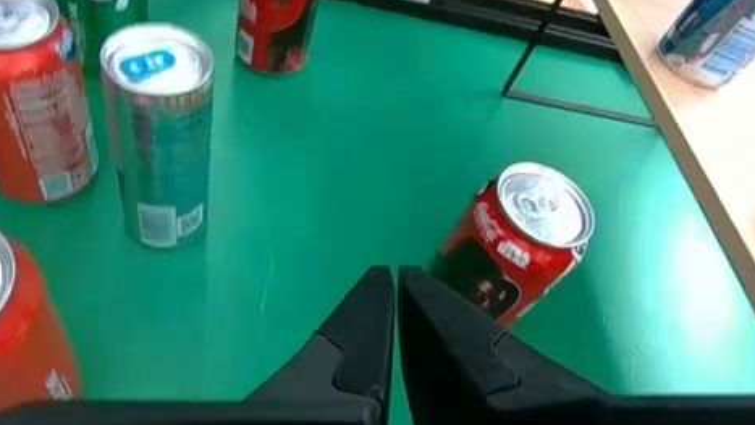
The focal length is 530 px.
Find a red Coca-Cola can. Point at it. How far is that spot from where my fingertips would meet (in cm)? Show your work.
Where the fingertips would meet: pixel (405, 292), depth: about 10.9 cm
Red Coca-Cola can: pixel (513, 249), depth: about 26.3 cm
Forward = object depth - fingertip depth = 26.3 - 10.9 = 15.4 cm
Right of the fingertips: about 6.9 cm
Down from the fingertips: about 0.5 cm
Straight-line distance = sqrt(forward^2 + right^2 + down^2) = sqrt(15.4^2 + 6.9^2 + 0.5^2) = 16.9 cm
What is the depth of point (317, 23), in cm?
54.2
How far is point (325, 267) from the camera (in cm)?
36.0
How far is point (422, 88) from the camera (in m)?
0.513
